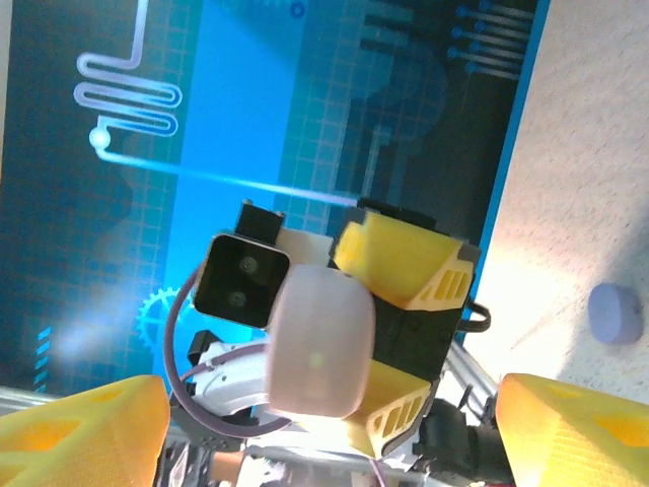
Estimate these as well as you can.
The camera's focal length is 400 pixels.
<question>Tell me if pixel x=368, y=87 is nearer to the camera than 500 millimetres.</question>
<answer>No.</answer>
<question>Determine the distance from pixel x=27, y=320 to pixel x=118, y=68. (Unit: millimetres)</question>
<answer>542 millimetres.</answer>
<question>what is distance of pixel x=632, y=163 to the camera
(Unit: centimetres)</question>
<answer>41.2 centimetres.</answer>
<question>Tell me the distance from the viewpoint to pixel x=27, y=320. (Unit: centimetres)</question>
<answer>81.4 centimetres.</answer>
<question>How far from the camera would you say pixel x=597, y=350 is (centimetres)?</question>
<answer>41.0 centimetres.</answer>
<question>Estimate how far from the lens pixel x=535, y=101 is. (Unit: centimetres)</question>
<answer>64.2 centimetres.</answer>
